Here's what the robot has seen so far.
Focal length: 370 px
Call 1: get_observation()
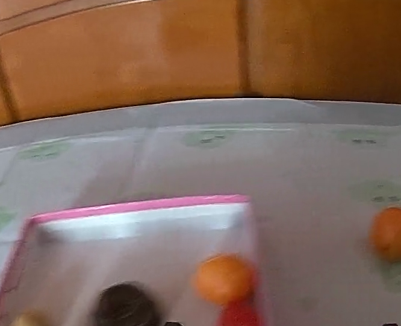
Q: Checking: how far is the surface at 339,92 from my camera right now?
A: 490 mm
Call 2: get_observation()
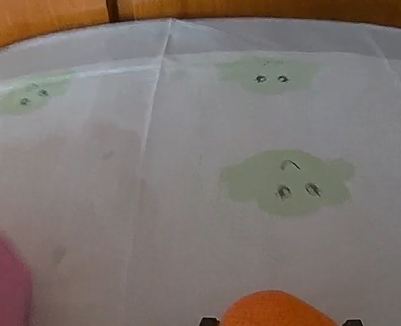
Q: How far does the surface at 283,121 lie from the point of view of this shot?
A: 213 mm
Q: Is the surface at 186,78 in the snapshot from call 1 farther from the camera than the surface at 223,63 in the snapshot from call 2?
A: yes
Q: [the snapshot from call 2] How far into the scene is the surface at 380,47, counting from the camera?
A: 276 mm
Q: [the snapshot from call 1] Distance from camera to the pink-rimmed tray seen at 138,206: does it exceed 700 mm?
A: no
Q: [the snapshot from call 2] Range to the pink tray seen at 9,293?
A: 128 mm
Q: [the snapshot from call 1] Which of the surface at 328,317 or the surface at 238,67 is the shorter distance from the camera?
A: the surface at 328,317
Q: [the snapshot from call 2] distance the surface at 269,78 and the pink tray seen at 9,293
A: 199 mm
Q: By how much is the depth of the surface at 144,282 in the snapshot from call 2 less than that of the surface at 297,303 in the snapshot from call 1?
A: 83 mm
